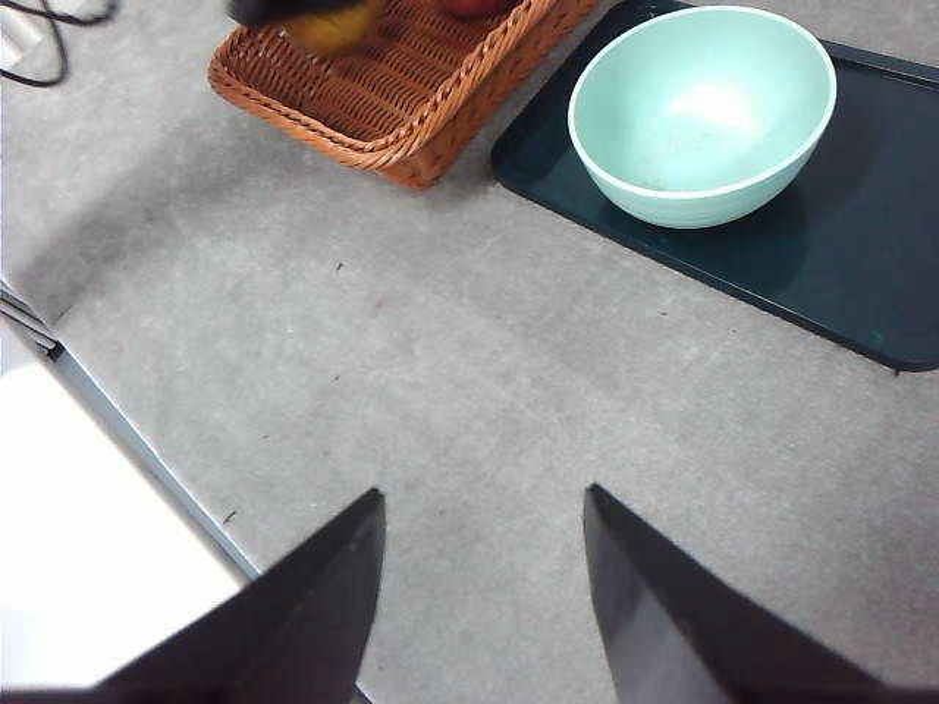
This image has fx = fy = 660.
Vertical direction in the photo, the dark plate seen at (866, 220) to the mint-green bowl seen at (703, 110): up.
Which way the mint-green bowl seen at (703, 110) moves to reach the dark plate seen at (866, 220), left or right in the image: right.
